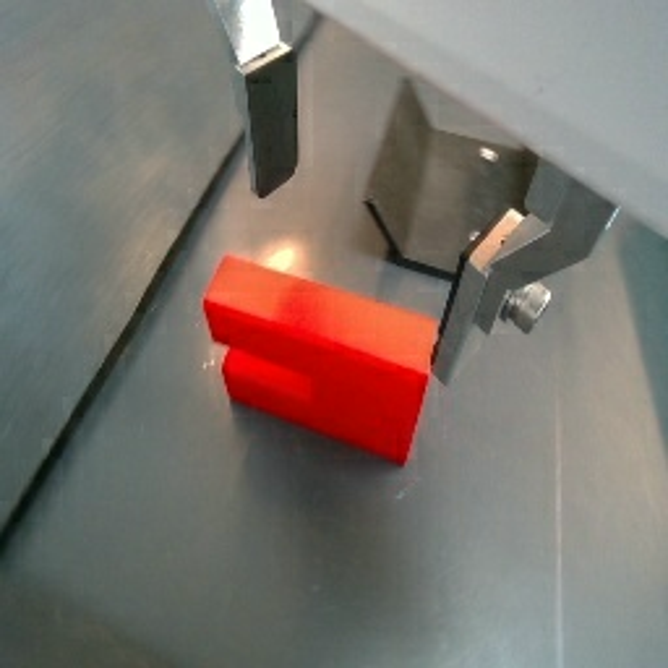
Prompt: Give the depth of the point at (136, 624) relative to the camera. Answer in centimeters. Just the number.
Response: 17.8

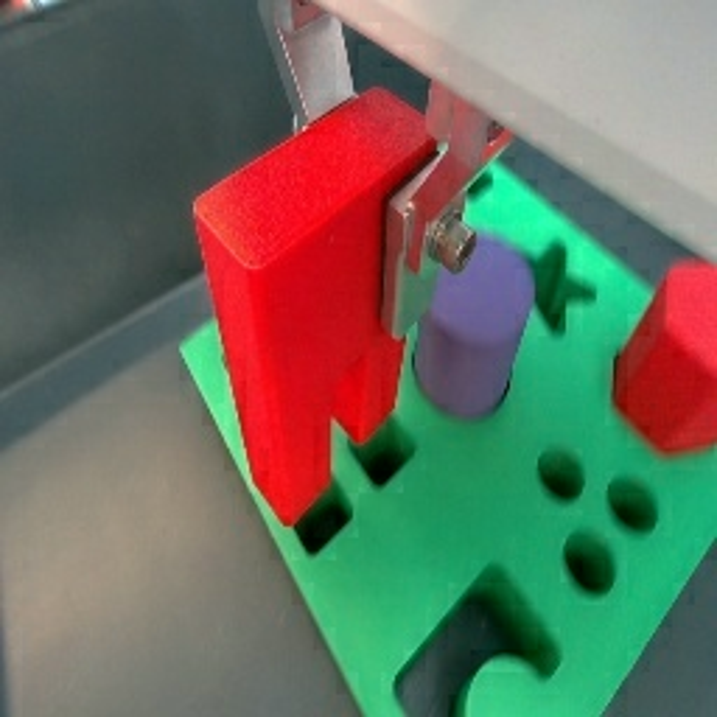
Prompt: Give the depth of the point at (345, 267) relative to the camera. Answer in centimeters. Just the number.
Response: 11.7

